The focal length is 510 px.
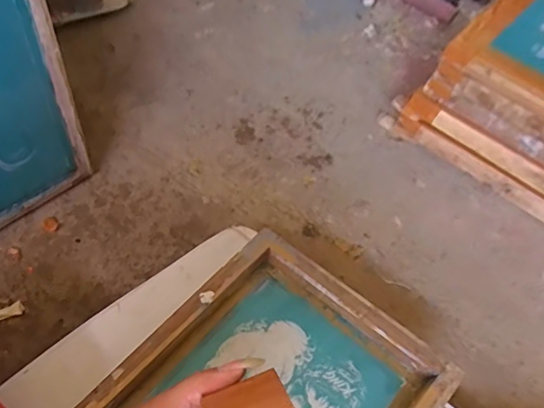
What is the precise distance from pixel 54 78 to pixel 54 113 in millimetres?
60

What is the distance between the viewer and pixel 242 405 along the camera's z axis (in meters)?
0.290

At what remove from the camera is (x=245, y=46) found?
49.81 inches

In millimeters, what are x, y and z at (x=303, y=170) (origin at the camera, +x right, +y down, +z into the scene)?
(51, -59, 1070)

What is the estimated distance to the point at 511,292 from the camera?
39.01 inches

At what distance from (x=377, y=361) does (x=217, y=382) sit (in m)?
0.526

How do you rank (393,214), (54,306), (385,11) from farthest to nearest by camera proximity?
(385,11), (393,214), (54,306)

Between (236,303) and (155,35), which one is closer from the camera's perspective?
(236,303)

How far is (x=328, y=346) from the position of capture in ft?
2.539

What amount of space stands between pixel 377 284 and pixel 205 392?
68.2cm

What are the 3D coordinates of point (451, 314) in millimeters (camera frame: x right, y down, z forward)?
(294, 197, 944)

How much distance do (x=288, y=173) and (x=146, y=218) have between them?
11.81 inches

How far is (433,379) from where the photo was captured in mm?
755

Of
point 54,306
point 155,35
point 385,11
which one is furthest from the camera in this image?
point 385,11

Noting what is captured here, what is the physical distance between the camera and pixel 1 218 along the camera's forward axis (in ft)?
2.703

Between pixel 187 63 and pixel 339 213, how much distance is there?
0.495 meters

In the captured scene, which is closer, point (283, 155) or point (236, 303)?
point (236, 303)

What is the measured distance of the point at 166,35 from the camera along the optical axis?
1.230 m

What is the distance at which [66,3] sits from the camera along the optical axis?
3.821 feet

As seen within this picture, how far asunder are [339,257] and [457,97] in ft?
1.198

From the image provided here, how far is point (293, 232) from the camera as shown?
980mm

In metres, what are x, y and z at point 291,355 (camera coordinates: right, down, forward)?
(0.026, 0.226, 0.753)

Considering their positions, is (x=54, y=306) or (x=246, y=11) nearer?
(x=54, y=306)
